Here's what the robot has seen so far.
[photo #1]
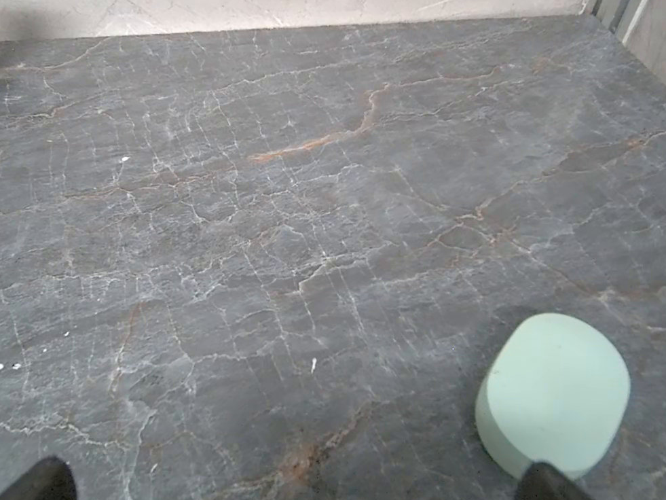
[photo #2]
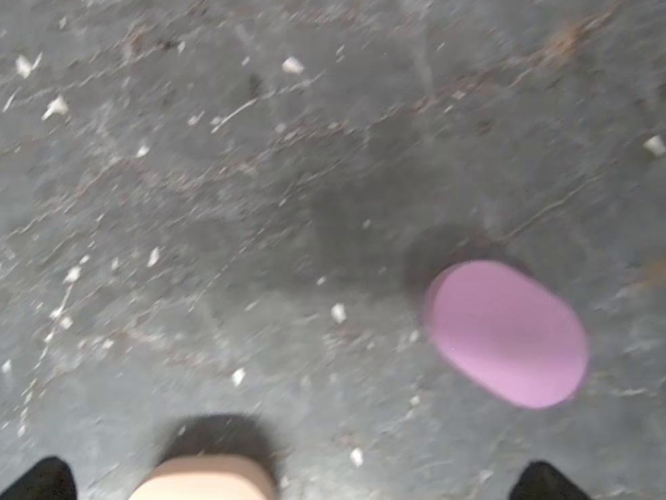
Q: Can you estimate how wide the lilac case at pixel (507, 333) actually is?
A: 1.7 inches
